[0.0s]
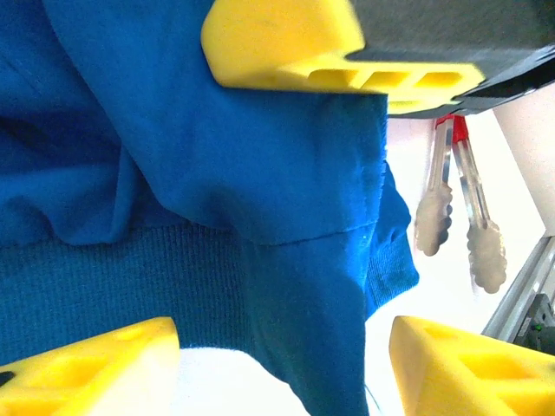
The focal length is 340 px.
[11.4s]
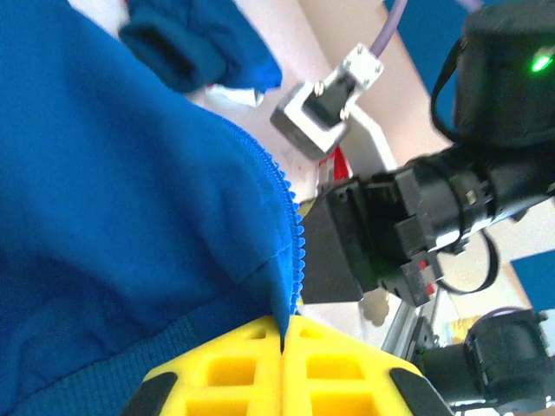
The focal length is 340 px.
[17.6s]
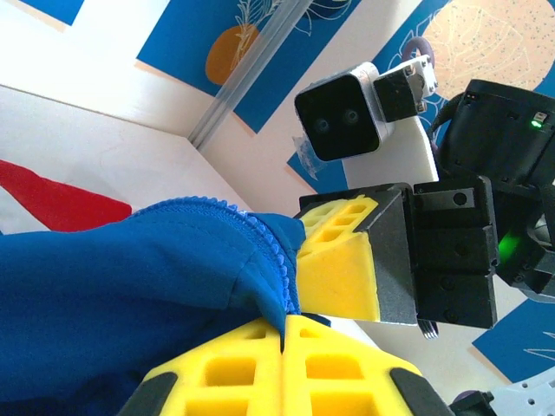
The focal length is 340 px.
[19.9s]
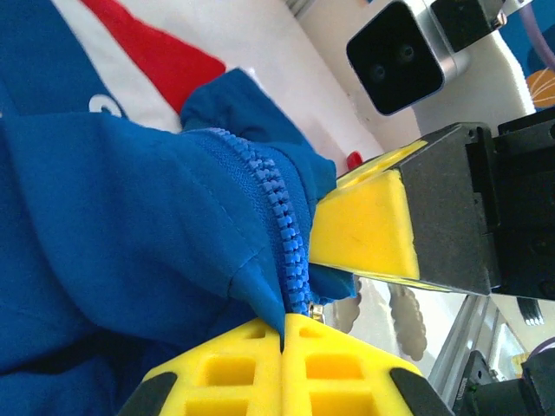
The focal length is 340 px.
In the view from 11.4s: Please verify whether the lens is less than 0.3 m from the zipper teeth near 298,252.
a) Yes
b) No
a)
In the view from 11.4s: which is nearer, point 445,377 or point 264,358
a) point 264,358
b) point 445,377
a)
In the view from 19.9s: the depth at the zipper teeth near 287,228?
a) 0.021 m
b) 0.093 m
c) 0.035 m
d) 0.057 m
b)
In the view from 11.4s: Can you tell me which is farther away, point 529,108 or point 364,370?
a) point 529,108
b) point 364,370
a)
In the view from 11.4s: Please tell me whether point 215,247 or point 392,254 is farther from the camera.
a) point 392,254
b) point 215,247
a)
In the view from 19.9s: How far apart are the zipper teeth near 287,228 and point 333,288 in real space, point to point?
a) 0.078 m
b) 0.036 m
b)
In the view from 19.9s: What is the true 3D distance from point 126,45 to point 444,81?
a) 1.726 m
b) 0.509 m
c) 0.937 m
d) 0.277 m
d)
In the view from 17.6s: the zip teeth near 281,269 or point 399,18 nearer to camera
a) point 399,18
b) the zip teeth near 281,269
b)
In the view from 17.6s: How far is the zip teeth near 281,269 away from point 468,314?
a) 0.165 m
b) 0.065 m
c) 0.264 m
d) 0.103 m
d)
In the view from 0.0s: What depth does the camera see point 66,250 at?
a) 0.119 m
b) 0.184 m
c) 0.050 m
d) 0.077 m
a)
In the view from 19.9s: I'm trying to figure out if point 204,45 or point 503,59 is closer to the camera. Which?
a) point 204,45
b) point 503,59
b)
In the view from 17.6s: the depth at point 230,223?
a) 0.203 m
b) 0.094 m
b)
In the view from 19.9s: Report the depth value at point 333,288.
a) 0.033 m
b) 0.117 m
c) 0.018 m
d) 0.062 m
b)
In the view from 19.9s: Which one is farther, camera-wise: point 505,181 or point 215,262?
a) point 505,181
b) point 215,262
a)
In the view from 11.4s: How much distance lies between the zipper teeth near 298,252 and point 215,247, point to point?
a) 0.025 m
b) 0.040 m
a)
